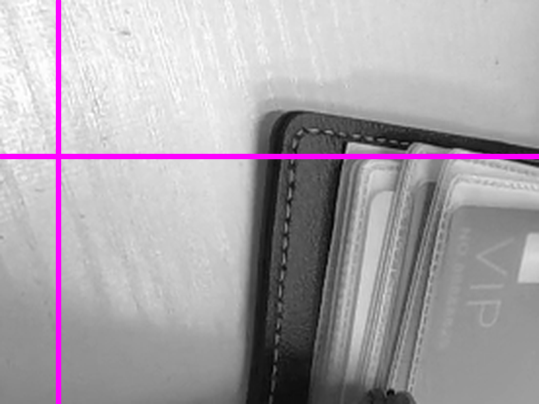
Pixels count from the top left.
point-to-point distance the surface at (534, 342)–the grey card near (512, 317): 12 mm
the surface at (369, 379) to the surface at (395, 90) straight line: 55 mm
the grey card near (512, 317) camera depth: 159 mm
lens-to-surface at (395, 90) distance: 150 mm
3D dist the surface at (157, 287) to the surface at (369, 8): 64 mm
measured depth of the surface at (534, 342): 166 mm
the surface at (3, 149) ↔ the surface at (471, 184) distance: 83 mm
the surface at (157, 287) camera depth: 124 mm
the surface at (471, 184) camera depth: 147 mm
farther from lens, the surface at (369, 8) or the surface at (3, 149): The surface at (369, 8)
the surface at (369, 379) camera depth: 140 mm
